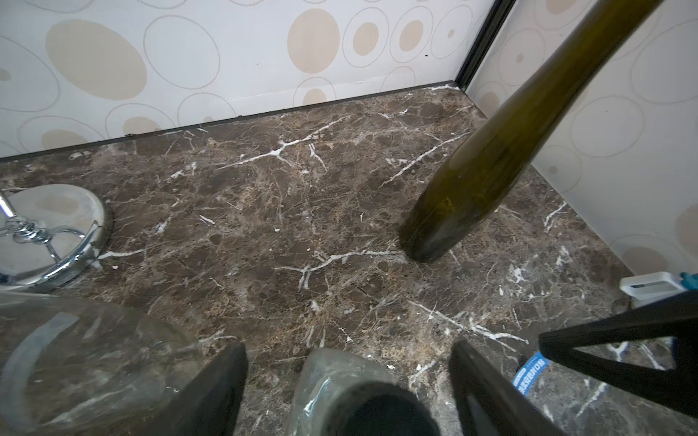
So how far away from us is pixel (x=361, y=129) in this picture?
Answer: roughly 0.505 metres
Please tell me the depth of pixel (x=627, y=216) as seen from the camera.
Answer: roughly 0.463 metres
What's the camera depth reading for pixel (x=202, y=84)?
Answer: roughly 0.437 metres
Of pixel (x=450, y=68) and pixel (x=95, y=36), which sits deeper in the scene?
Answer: pixel (x=450, y=68)
